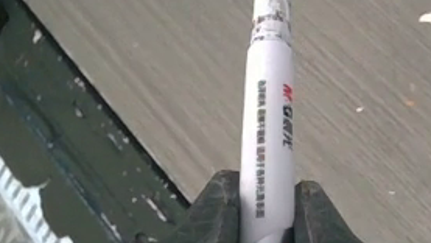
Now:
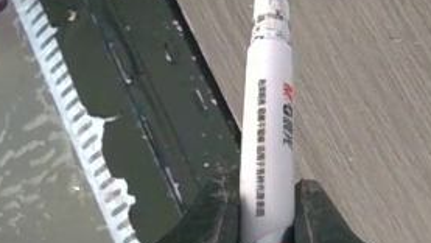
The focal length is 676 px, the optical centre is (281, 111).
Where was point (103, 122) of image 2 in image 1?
[38, 190]
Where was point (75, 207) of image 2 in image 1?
out of view
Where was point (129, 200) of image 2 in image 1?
out of view
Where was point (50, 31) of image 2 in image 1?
out of view
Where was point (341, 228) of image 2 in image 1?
on the gripper
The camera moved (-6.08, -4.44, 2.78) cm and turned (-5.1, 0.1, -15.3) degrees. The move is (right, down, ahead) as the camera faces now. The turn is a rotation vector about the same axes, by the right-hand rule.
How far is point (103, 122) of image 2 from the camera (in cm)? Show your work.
Same point in image 1: (38, 190)
Lens distortion: small
With the camera's turn undone = (38, 190) rotated by (5.1, -0.1, 15.3) degrees = (33, 63)
Disparity in x = 33 − 103 = -70 px
Pixels from centre = 33 − 281 = -248 px
Depth = (focal length × move right − pixels from centre × move ahead) ÷ disparity = (676 × (-6.08) − (-248) × 2.78) ÷ (-70) = (-4110.08 − (-689.44)) ÷ (-70) = -3420.64 ÷ (-70) = 48.9 cm
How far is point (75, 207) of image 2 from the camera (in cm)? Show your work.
Same point in image 1: out of view, so can't triangulate
Depth ≈ 49.9 cm
